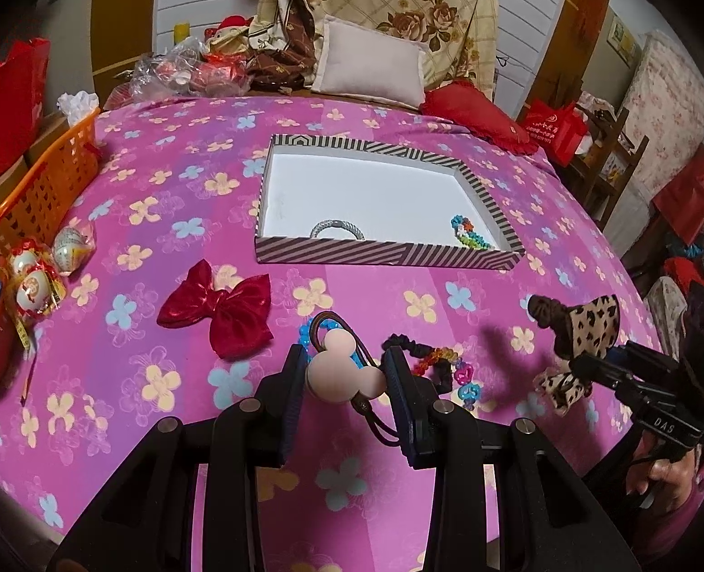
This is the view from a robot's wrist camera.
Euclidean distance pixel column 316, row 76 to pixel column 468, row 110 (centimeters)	51.8
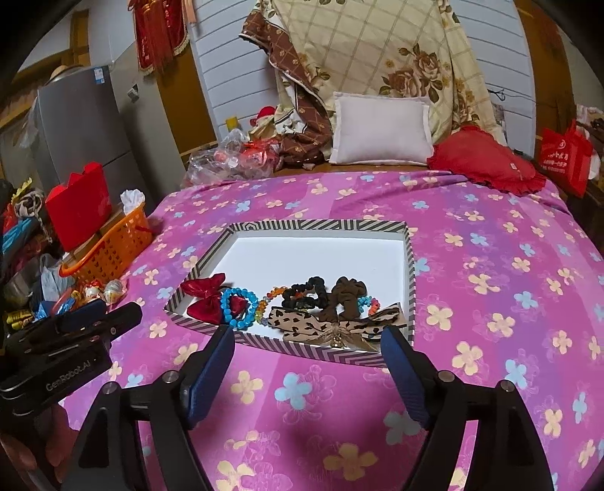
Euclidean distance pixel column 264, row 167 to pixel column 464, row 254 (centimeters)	75.0
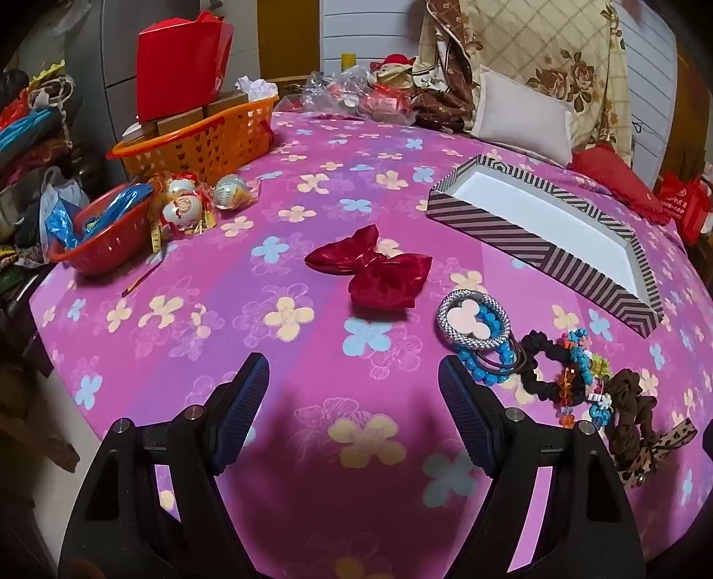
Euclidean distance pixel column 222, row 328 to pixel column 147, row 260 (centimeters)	16.5
